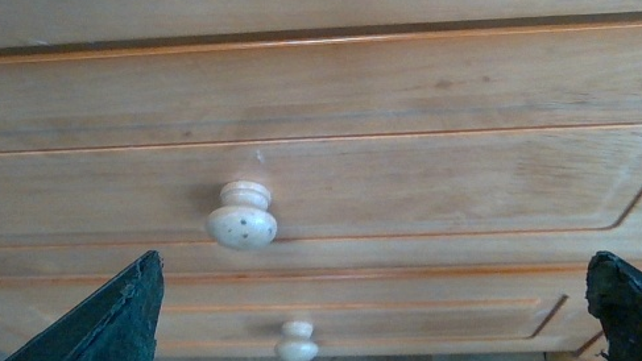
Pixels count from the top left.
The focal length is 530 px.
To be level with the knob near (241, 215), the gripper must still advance 6.3 centimetres.
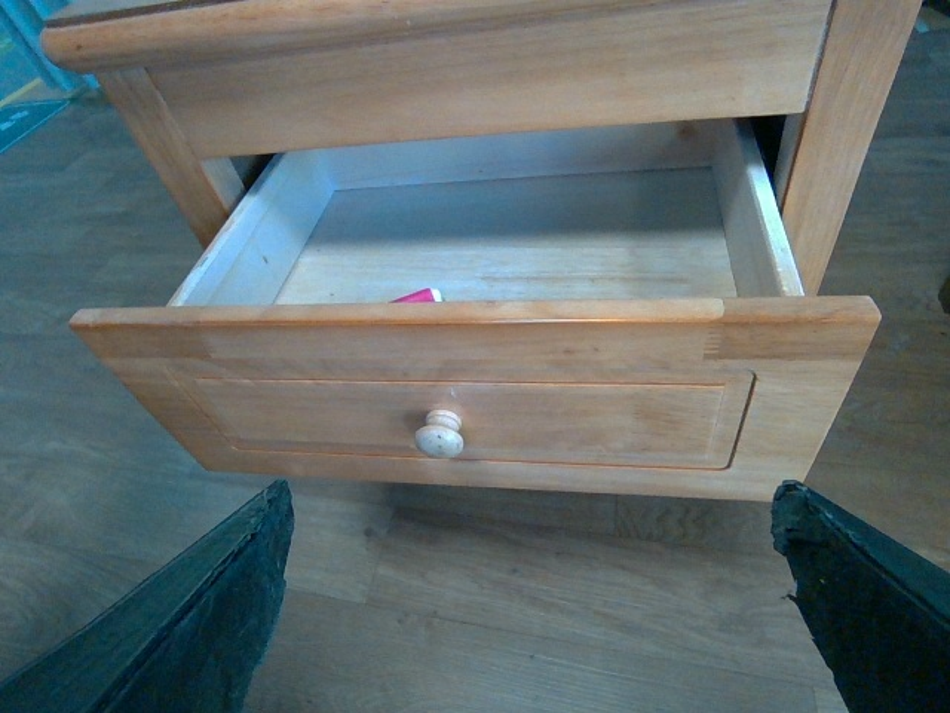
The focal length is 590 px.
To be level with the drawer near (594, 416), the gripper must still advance 15.9 centimetres.
